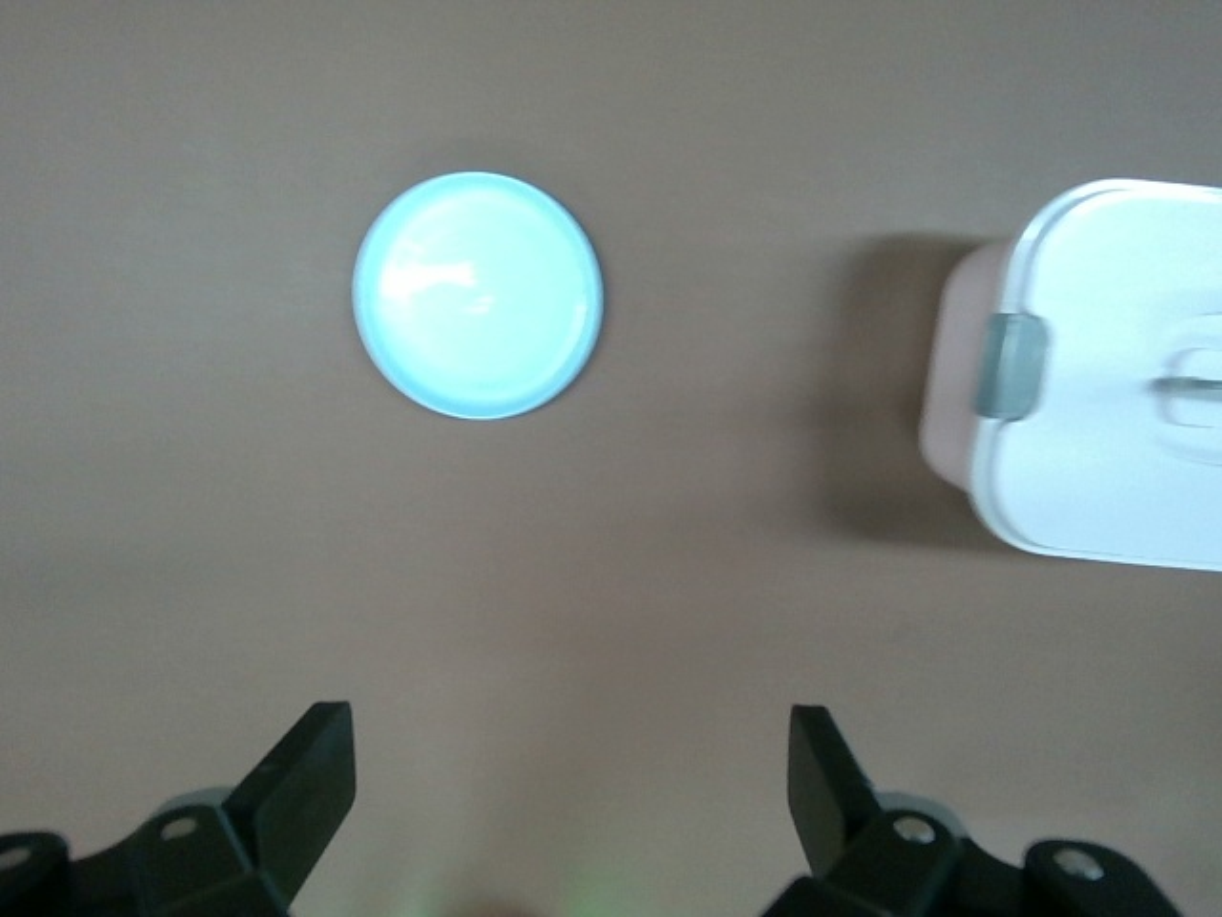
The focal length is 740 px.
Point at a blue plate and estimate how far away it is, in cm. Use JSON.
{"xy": [478, 281], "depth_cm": 57.3}
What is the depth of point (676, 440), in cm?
61.1
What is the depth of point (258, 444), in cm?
59.4
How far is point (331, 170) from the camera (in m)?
0.560
